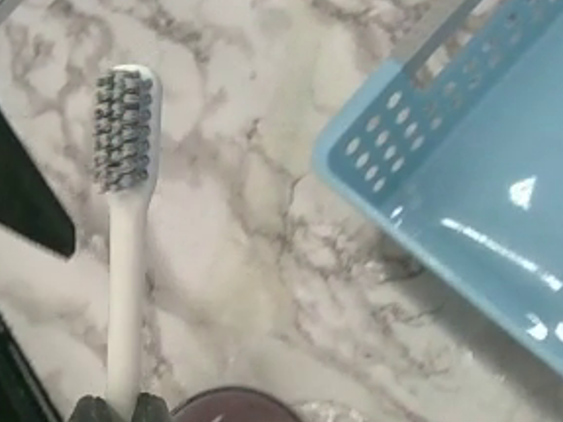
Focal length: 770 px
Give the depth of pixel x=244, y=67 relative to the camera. 52.4 cm from the camera.
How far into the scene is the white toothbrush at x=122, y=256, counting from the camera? It's about 13.3 cm away.
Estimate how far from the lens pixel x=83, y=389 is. It's 47.9 cm away.
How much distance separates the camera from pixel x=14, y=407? Close to 48.3 cm.
